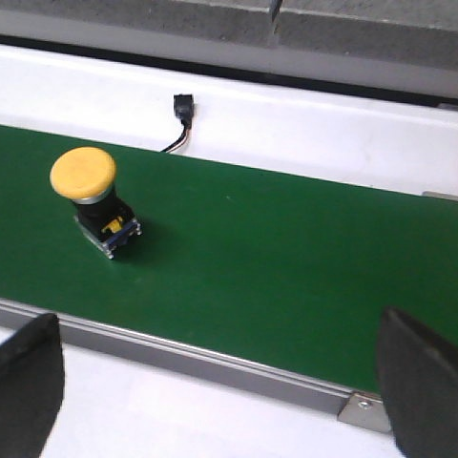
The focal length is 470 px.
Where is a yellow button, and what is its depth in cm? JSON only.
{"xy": [83, 172], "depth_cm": 25.8}
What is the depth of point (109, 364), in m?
0.356
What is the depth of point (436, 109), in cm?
48.1
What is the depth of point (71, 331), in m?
0.325
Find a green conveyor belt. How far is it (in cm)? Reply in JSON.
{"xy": [274, 269], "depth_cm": 31.4}
